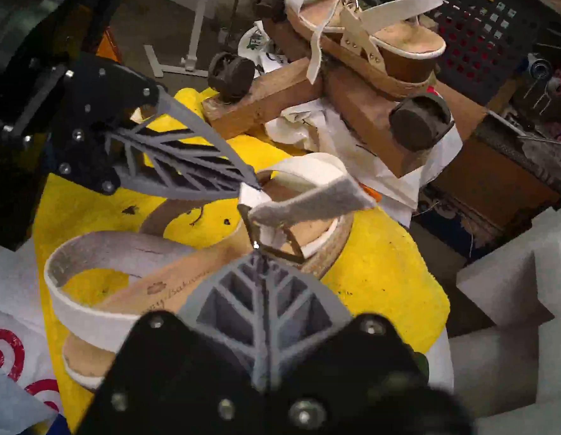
**the spot at pixel [396, 4] or the yellow cloth @ [378, 263] nearer to camera**
spot at pixel [396, 4]

**Please compare the spot at pixel [429, 217] and the spot at pixel [116, 92] and say which is nearer to the camera.**
spot at pixel [116, 92]

**How far into the scene is the spot at pixel [87, 212], counting from the camera in mm? Number only.**
212

**how far away is the spot at pixel [522, 114] from the spot at pixel [116, 92]
Report lengths in mm. Number only.**
2202

**depth of the spot at pixel [522, 114]
Report lengths in mm. Number only.**
1625

**Estimate how far from the lens the spot at pixel [19, 368] is. Report lengths in mm. Number only.**
161

**In three-dimensional space, how far apart are the spot at pixel [19, 368] and the spot at pixel [87, 212] in mm? Number only.**
113

**Give me the range from the camera to the spot at pixel [558, 112]. Report lengths in mm. Number only.**
1504

